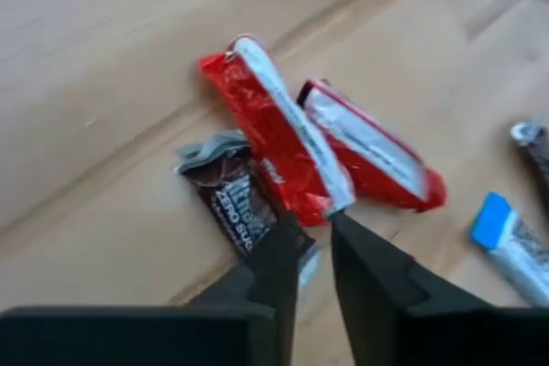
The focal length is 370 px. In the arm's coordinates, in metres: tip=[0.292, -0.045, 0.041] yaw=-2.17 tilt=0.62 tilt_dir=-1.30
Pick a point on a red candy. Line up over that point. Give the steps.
Red candy: at (273, 139)
Spot straight below the gripper: (262, 223)
Gap right in the image ≈ 0.003 m
Gap up in the image ≈ 0.033 m
Image right, in the arm's axes = (cos(yaw), sin(yaw)) = (cos(-2.17), sin(-2.17)) = (-0.564, -0.826)
Image up, in the arm's axes = (-sin(yaw), cos(yaw)) = (0.826, -0.564)
Move = gap right * image right + gap up * image up = 0.003 * (-0.564, -0.826) + 0.033 * (0.826, -0.564) = (0.026, -0.021) m
New position = tip + move = (0.292, -0.045) + (0.026, -0.021) = (0.318, -0.066) m
Distance to move = sqrt(0.026^2 + (-0.021)^2) = 0.033 m
Lined up before moving (within 0.02 m)? 0.033 >= 0.02, so no
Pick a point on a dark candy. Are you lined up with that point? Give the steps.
Dark candy: at (234, 190)
Spot straight below the gripper: (262, 223)
Gap right in the image ≈ -0.011 m
Gap up in the image ≈ 0.013 m
Image right, in the arm's axes = (cos(yaw), sin(yaw)) = (cos(-2.17), sin(-2.17)) = (-0.564, -0.826)
Image up, in the arm's axes = (-sin(yaw), cos(yaw)) = (0.826, -0.564)
Move = gap right * image right + gap up * image up = -0.011 * (-0.564, -0.826) + 0.013 * (0.826, -0.564) = (0.017, 0.002) m
New position = tip + move = (0.292, -0.045) + (0.017, 0.002) = (0.309, -0.043) m
Distance to move = sqrt(0.017^2 + 0.002^2) = 0.017 m
Lined up (within 0.02 m)? 0.017 < 0.02, so yes
